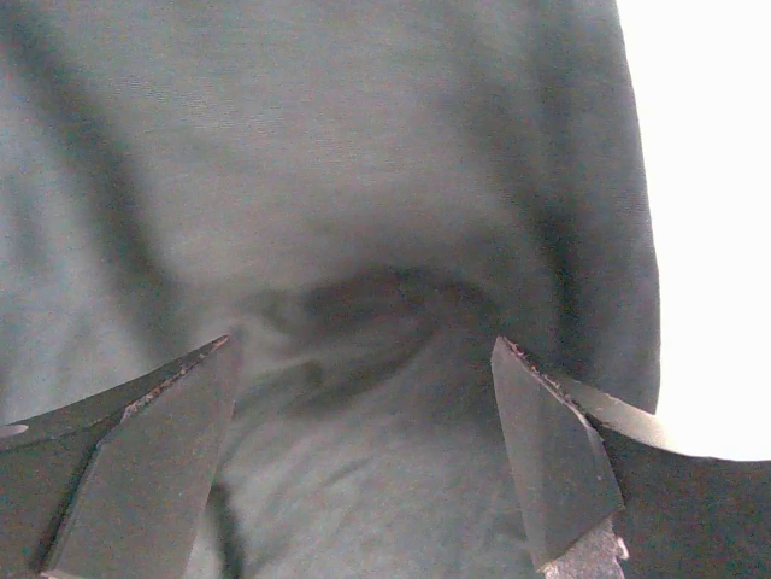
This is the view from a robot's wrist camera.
> pointing line of jaws within 2 inches of the cloth at (x=368, y=187)
Yep.
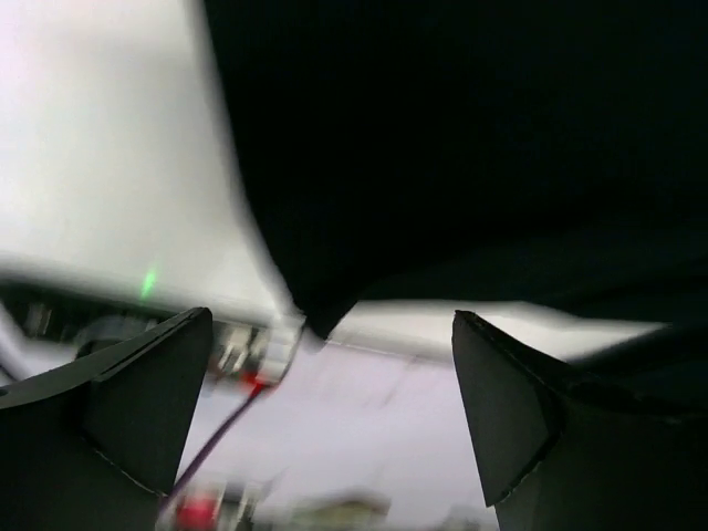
> pointing line of jaws within 1.4 inches of the black cloth at (x=460, y=149)
Nope.
